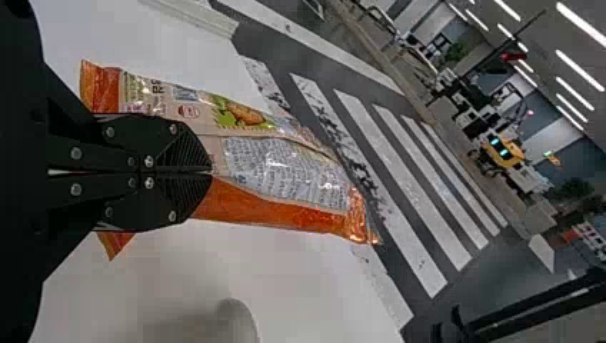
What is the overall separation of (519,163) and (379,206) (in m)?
6.649

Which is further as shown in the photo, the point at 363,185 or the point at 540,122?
the point at 540,122

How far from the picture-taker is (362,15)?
821.2cm

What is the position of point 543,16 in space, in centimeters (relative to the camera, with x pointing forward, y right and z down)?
(576.4, 441.8, -288.3)

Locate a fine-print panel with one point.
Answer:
(286, 172)

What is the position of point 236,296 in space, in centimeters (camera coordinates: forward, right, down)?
(34.1, -7.8, 13.9)

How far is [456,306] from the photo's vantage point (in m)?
2.249

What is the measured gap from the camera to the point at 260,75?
2537 millimetres

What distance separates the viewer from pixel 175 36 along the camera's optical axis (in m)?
0.598

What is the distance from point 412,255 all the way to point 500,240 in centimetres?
272.3

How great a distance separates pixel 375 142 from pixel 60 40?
3.119 m

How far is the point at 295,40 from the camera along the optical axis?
374.5cm

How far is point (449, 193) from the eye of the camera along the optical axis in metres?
3.992

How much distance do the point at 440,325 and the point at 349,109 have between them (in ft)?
7.514

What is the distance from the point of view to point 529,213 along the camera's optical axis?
5.402 meters

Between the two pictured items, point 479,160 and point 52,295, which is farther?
point 479,160

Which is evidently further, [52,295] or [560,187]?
[560,187]

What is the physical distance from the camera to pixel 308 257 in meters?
0.454
